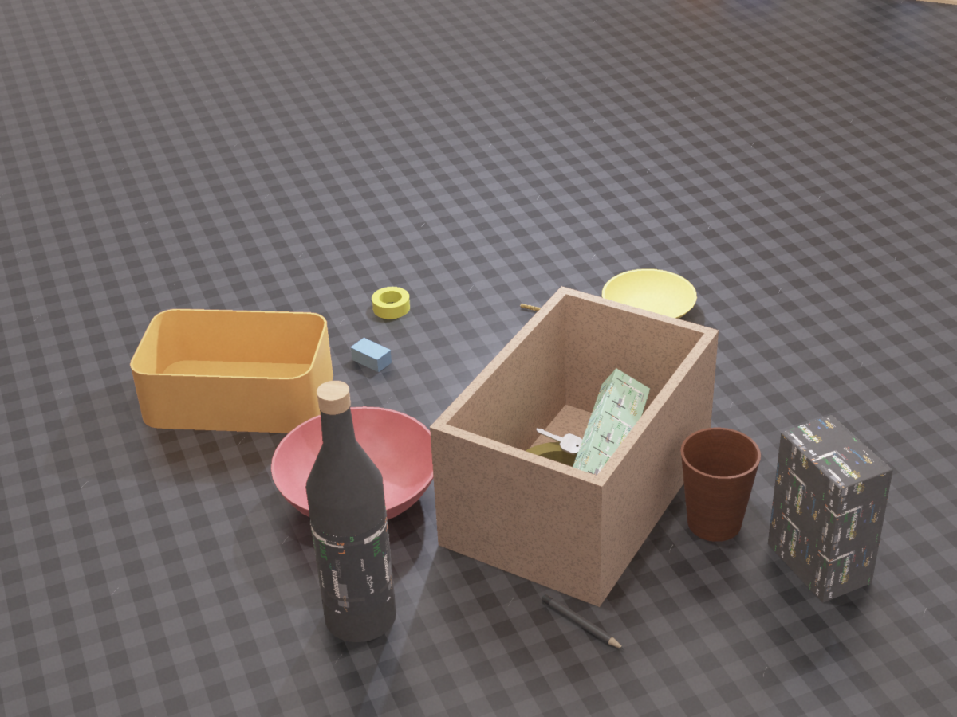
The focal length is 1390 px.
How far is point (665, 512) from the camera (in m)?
1.584
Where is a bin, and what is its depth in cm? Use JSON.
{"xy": [231, 355], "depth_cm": 183.8}
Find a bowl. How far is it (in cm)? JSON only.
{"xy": [652, 291], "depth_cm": 193.6}
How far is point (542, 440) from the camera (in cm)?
169.0
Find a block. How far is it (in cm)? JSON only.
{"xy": [371, 354], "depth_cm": 181.5}
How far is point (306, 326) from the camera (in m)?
1.797
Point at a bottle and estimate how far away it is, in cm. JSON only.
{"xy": [349, 526], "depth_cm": 134.6}
